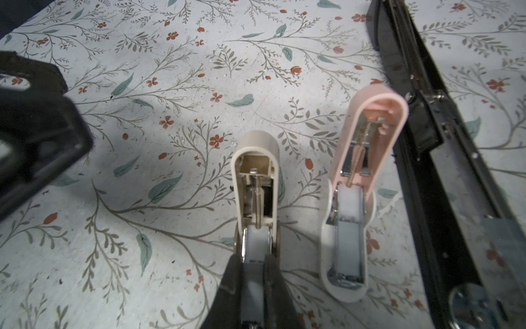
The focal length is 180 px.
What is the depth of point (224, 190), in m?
0.148
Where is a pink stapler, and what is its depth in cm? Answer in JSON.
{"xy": [377, 114], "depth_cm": 8.7}
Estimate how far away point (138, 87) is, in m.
0.211
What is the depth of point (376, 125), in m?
0.094
